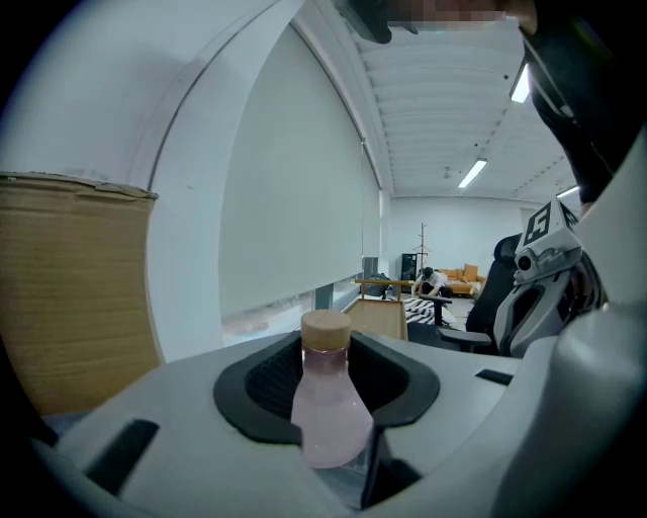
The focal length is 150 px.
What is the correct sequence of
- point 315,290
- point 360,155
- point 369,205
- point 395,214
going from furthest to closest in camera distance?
point 395,214, point 369,205, point 360,155, point 315,290

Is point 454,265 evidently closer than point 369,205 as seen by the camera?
No

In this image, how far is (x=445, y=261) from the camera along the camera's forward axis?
343.6 cm

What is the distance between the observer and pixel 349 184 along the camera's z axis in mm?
1350

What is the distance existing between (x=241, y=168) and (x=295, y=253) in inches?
15.58

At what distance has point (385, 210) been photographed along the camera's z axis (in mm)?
3369

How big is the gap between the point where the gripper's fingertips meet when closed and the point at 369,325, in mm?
582

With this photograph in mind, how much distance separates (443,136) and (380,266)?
2.82 m

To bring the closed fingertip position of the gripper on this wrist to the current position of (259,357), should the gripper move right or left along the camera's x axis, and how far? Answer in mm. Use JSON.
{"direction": "left", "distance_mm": 41}

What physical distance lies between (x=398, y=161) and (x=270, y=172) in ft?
10.51

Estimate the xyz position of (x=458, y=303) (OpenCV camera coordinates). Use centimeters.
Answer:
(295.9, 101.3, 263.3)

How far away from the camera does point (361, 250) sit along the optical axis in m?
1.79

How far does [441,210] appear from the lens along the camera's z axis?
11.361 feet

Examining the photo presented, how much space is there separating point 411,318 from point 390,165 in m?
3.02

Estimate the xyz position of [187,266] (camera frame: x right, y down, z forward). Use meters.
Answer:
(-0.162, 0.011, 0.146)

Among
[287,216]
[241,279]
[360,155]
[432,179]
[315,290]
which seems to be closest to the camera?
[241,279]

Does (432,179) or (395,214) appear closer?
(432,179)

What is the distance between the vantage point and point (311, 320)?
0.10 metres

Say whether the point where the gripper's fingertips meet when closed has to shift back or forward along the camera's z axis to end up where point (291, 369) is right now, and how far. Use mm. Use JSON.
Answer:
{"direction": "back", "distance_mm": 25}

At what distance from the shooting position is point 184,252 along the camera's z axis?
143 millimetres

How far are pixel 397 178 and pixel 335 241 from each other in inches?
133.89

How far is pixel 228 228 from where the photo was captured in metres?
0.39

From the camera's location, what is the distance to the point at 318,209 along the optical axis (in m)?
0.84

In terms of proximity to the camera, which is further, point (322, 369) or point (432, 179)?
point (432, 179)

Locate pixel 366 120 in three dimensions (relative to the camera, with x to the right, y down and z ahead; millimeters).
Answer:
(547, -1739, 1527)

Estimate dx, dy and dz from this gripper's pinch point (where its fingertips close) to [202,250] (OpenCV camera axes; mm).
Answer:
(-161, -62, 54)

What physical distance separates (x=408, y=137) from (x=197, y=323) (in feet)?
10.22
